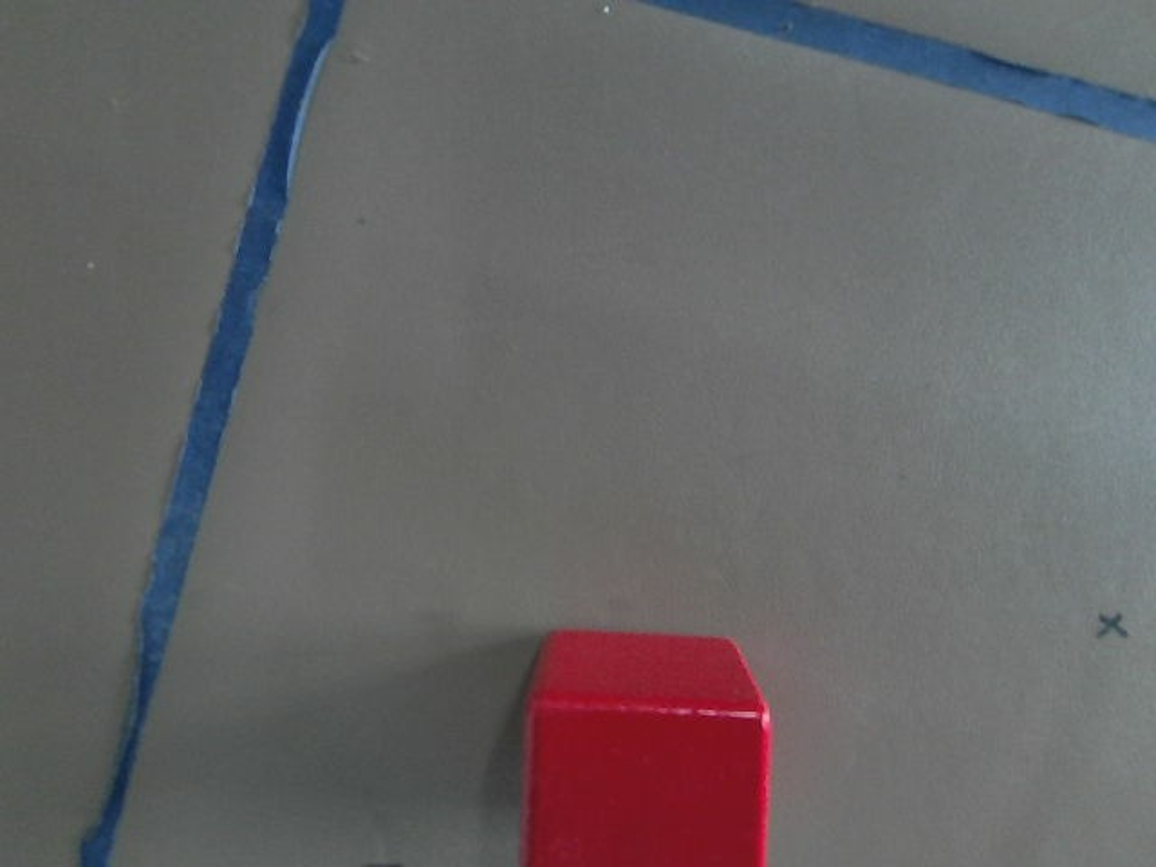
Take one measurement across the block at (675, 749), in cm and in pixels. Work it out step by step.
True size ≈ 4.9 cm
Edges: (526, 749), (770, 749)
Size in the image = 770 − 526 = 244 px
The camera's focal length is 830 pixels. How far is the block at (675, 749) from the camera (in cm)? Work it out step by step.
Depth = focal length × true size ÷ size in the image = 830 × 4.9 ÷ 244 = 16.7 cm
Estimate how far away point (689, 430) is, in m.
0.21
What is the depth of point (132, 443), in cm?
21.8
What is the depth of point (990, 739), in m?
0.22
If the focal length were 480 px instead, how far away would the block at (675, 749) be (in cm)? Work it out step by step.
Depth = focal length × true size ÷ size in the image = 480 × 4.9 ÷ 244 = 9.6 cm
